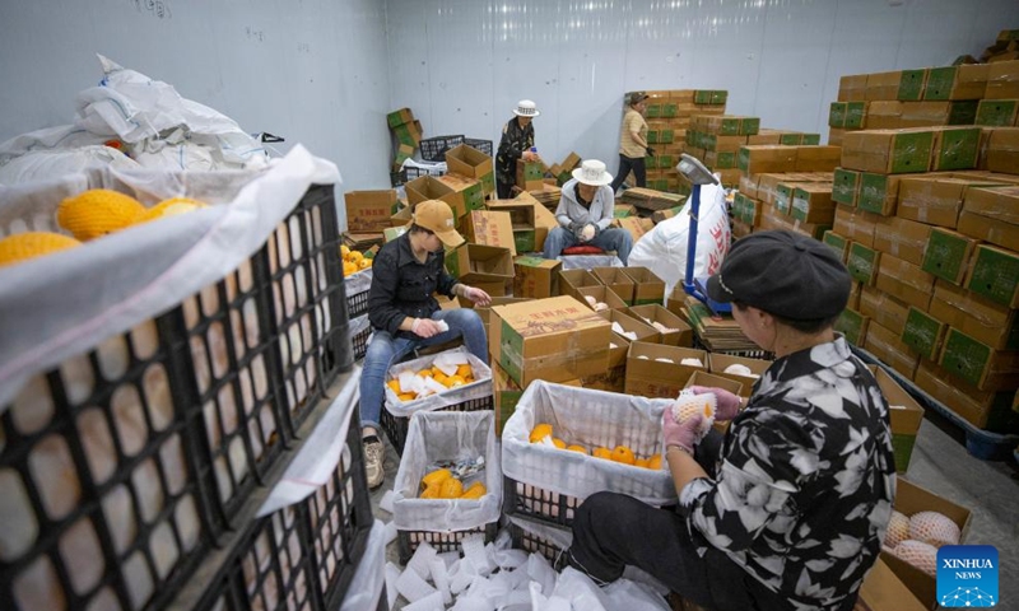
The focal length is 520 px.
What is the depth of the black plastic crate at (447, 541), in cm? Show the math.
Endpoints: (396, 542), (497, 535)
Physical size ≈ 38.4 cm
Size in pixels = √((497 - 396)² + (542 - 535)²) = 101 px
Distance = focal length · physical size / size in pixels = 520 · 38.4 / 101 = 197.7 cm
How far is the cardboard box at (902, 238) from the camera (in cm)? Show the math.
Endpoints: (875, 231), (926, 246)
Physical size ≈ 31.6 cm
Size in pixels = √((926 - 875)² + (246 - 231)²) = 53 px
Distance = focal length · physical size / size in pixels = 520 · 31.6 / 53 = 310.0 cm
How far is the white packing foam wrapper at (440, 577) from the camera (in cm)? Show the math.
Endpoints: (435, 554), (451, 603)
Physical size ≈ 18.2 cm
Size in pixels = √((451 - 435)² + (603 - 554)²) = 52 px
Distance = focal length · physical size / size in pixels = 520 · 18.2 / 52 = 182.0 cm
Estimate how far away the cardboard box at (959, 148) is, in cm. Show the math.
Endpoints: (933, 148), (979, 148)
Physical size ≈ 27.9 cm
Size in pixels = 979 - 933 = 46 px
Distance = focal length · physical size / size in pixels = 520 · 27.9 / 46 = 315.4 cm
